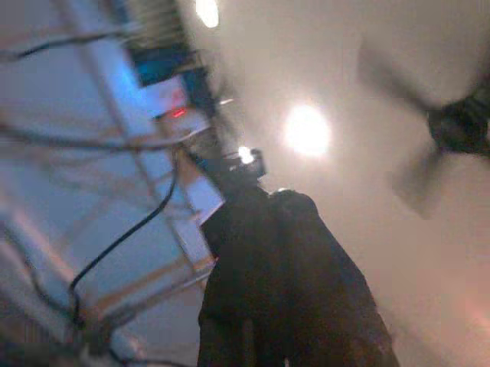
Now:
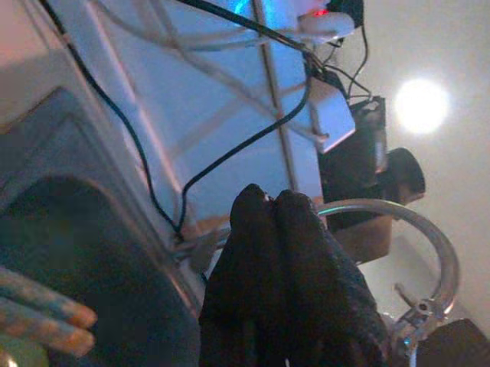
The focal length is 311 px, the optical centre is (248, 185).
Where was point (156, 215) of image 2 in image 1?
[49, 311]
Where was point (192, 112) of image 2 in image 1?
[73, 209]
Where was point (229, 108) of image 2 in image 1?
[108, 201]
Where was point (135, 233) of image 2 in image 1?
[24, 340]
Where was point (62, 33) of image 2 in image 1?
out of view
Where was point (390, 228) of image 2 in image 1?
hidden
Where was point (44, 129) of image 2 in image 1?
out of view
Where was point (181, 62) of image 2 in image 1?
[53, 171]
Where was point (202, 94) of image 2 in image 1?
[80, 193]
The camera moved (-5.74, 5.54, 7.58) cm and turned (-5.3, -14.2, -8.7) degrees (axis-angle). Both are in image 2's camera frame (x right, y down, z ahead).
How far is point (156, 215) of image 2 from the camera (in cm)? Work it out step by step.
Same point in image 1: (49, 311)
Lens distortion: small
Corrected for the turn = (49, 311) rotated by (5.3, 14.2, 8.7) degrees = (136, 245)
Disparity in y = 245 - 215 = 30 px
Pixels from centre = 245 - 185 = 60 px
Depth = (focal length * move down - pixels from centre * move ahead) / disparity = (311 * 5.54 - 60 * 7.58) / 30 = (1722.94 - 454.8) / 30 = 1268.14 / 30 = 42.3 cm
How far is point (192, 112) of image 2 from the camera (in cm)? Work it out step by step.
Same point in image 1: (73, 209)
Lens distortion: small
Corrected for the turn = (73, 209) rotated by (5.3, 14.2, 8.7) degrees = (164, 161)
Disparity in y = 161 - 112 = 49 px
Pixels from centre = 161 - 185 = -24 px
Depth = (focal length * move down - pixels from centre * move ahead) / disparity = (311 * 5.54 - (-24) * 7.58) / 49 = (1722.94 - (-181.92)) / 49 = 1904.86 / 49 = 38.9 cm
